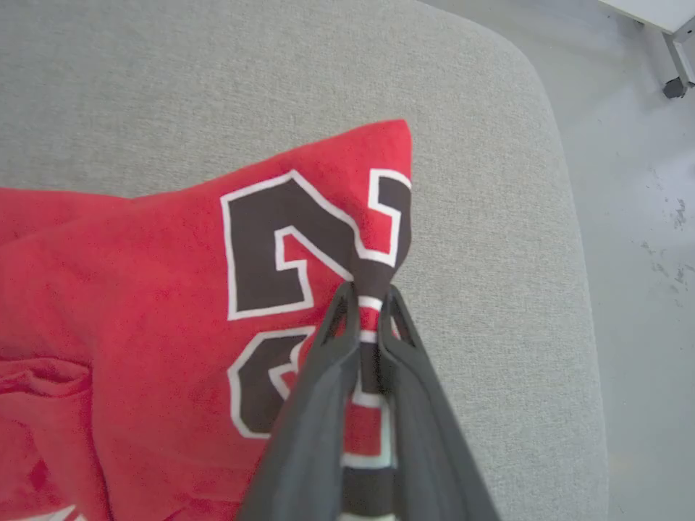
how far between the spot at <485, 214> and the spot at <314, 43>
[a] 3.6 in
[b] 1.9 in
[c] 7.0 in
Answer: [c] 7.0 in
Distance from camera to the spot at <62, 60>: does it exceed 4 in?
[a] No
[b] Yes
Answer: [b] Yes
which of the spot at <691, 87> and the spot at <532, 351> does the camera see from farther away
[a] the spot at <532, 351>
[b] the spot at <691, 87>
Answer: [b] the spot at <691, 87>
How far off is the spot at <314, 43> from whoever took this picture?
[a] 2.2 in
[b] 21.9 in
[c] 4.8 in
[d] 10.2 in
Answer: [d] 10.2 in
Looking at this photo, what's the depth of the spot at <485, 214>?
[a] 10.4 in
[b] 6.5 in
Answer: [a] 10.4 in
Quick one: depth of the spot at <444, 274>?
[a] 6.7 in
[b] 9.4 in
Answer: [b] 9.4 in
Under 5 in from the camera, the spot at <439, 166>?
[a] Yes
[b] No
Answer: [b] No
